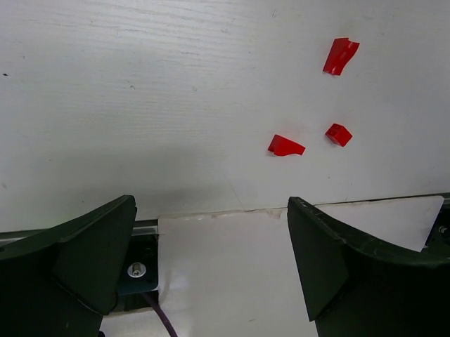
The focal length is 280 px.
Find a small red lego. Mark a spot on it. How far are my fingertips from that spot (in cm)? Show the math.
Where the fingertips would meet: at (209, 202), depth ≈ 14.9 cm
Small red lego: at (338, 133), depth ≈ 29.6 cm
Forward = object depth - fingertip depth = 29.6 - 14.9 = 14.7 cm
Right of the fingertips ≈ 13.4 cm
Down from the fingertips ≈ -5.7 cm
Total distance = √(forward² + right² + down²) = √(14.7² + 13.4² + (-5.7)²) = 20.7 cm
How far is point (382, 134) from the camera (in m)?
0.332
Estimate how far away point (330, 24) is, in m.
0.265
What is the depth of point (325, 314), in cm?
9.4
